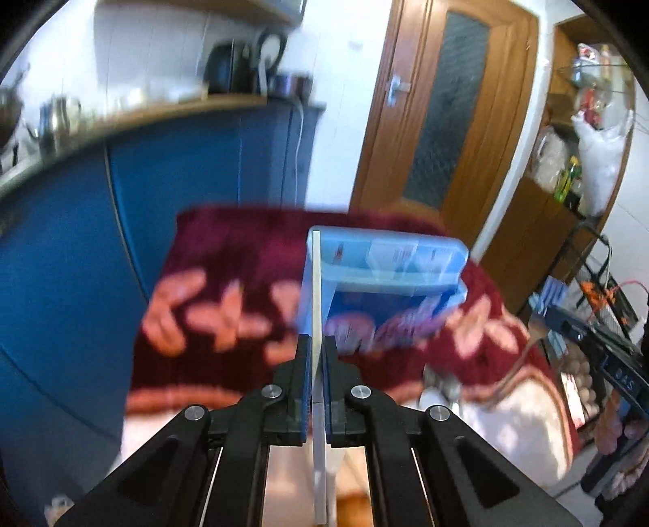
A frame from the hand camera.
[INFO] greater camera distance (the spot at pixel (x=386, y=482), the spot at pixel (x=221, y=75)): The spot at pixel (x=221, y=75)
[INFO] farther from lens, the spot at pixel (x=151, y=193) or the spot at pixel (x=255, y=168): The spot at pixel (x=255, y=168)
[INFO] the spot at pixel (x=387, y=175) depth from viewpoint: 133.0cm
[INFO] camera depth of the spot at pixel (x=308, y=89): 106.0cm
[INFO] sensor-to-spot at pixel (x=286, y=228) distance: 43.3cm
